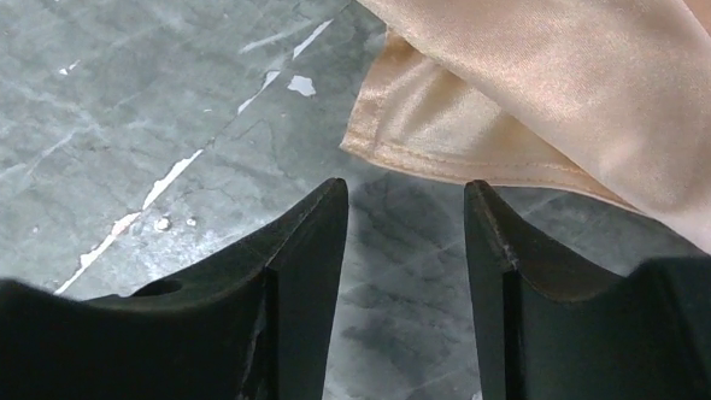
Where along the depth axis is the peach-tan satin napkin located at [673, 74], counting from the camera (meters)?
0.140 m
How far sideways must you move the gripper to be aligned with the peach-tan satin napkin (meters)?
right 0.072 m
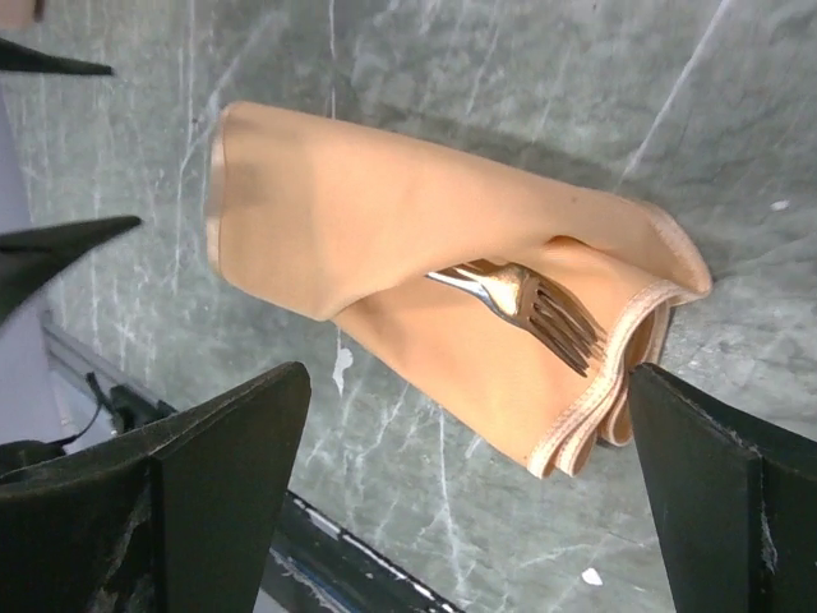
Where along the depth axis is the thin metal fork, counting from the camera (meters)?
0.204 m
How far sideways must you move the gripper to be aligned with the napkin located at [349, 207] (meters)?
left 0.058 m
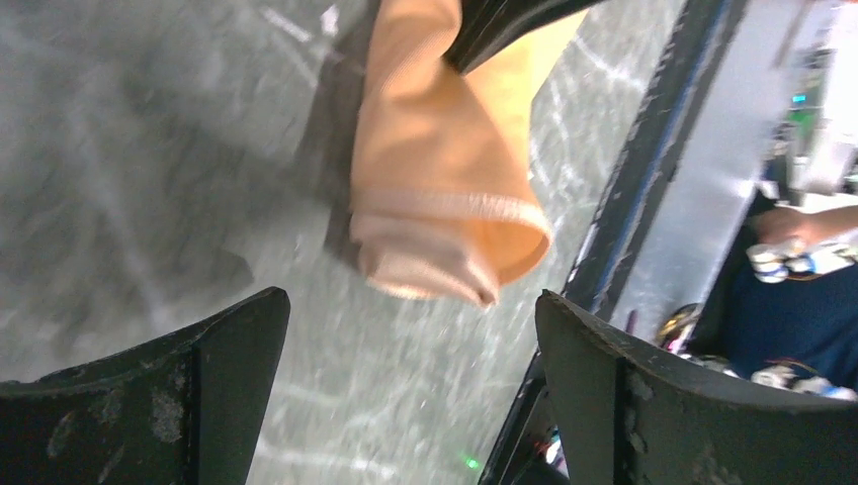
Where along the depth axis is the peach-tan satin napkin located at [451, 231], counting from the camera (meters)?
0.153 m
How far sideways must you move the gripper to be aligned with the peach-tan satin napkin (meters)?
right 0.014 m
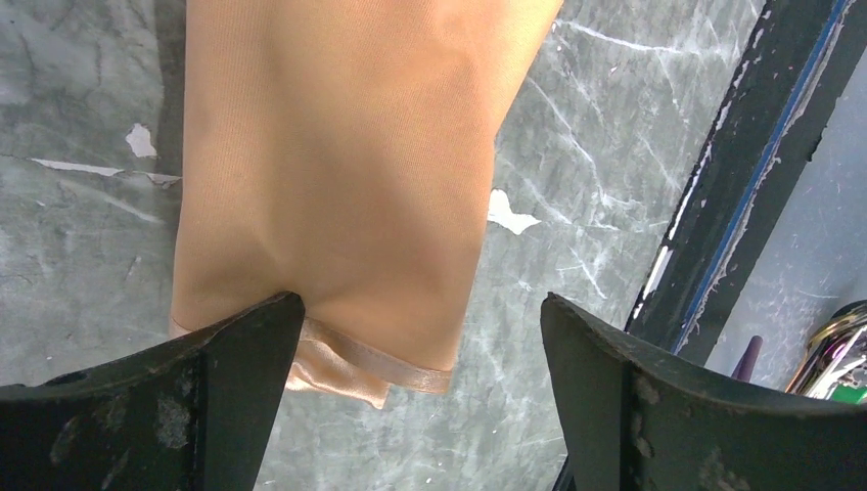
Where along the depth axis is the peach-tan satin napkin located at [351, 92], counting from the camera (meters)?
0.123 m
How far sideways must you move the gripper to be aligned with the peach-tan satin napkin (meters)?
left 0.017 m
